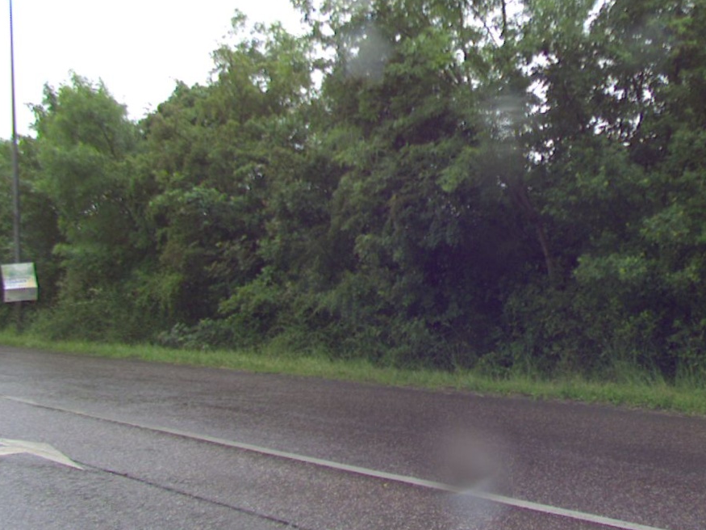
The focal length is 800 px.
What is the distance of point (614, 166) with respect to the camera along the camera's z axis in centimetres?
1049

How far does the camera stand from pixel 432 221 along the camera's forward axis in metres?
13.9

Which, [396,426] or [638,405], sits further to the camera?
[396,426]

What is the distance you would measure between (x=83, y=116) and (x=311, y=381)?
12.1 m

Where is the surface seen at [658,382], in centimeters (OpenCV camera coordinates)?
(414, 154, 1050)

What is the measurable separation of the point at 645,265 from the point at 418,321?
5.90 meters

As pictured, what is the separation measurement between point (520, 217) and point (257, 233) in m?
7.59

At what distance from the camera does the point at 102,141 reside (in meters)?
23.4

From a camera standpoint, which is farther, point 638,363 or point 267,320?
point 267,320

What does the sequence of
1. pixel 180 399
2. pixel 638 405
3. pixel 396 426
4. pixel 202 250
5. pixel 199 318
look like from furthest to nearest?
pixel 199 318, pixel 202 250, pixel 396 426, pixel 180 399, pixel 638 405

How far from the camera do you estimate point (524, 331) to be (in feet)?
48.6

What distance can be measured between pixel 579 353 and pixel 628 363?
0.81m

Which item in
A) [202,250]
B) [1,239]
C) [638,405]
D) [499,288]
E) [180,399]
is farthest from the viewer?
[1,239]

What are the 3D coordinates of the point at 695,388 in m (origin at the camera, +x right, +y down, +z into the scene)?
(4.47, 1.56, 10.06)

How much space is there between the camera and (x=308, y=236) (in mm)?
16738

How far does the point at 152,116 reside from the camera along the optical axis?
79.5 ft

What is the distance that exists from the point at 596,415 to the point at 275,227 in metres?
9.65

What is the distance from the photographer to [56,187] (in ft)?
70.0

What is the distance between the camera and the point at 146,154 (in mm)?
22758

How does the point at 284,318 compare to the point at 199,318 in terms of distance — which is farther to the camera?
the point at 199,318

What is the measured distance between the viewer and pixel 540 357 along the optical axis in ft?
42.2

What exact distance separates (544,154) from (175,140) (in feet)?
48.0

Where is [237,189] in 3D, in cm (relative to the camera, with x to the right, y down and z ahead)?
(-265, -171, 1926)
